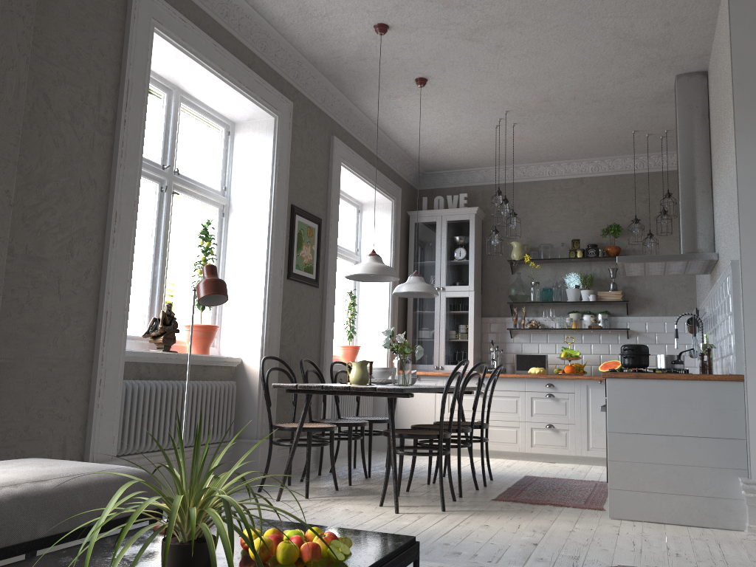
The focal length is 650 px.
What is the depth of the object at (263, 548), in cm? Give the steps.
Opposite edges: (258, 537), (268, 559)
Actual size ≈ 6.5 cm
Apparent size = √((268 − 258)² + (559 − 537)²) = 24 px
Distance = focal length × actual size ÷ apparent size = 650 × 6.5 ÷ 24 = 176.0 cm
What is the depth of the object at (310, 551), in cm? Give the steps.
Opposite edges: (310, 541), (311, 564)
Actual size ≈ 6.0 cm
Apparent size = √((311 − 310)² + (564 − 541)²) = 23 px
Distance = focal length × actual size ÷ apparent size = 650 × 6.0 ÷ 23 = 169.6 cm
